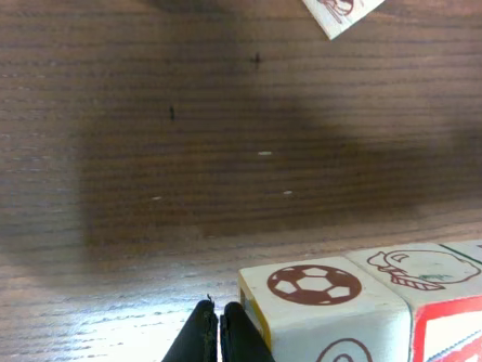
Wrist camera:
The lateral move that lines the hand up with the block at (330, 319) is 1 in to the right.
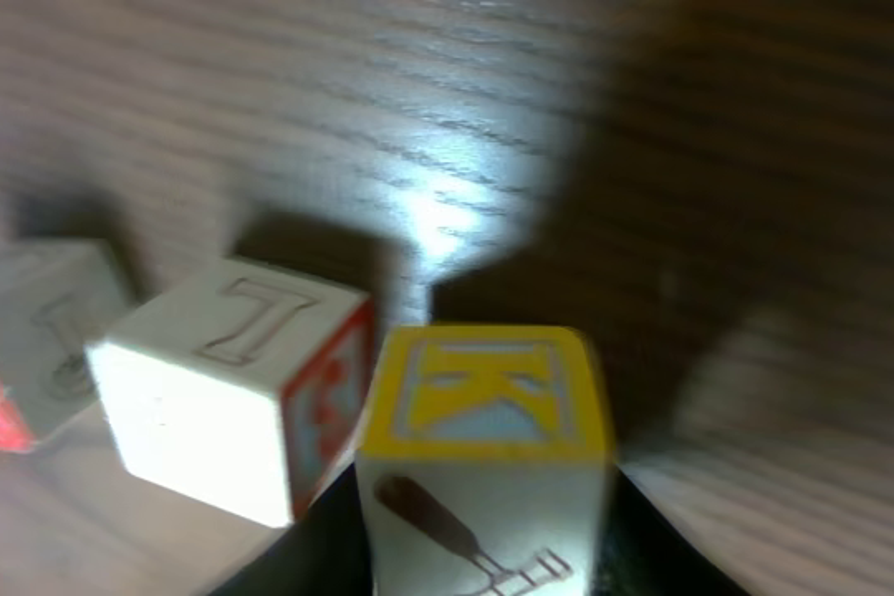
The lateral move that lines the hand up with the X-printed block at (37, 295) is 3 in to the left.
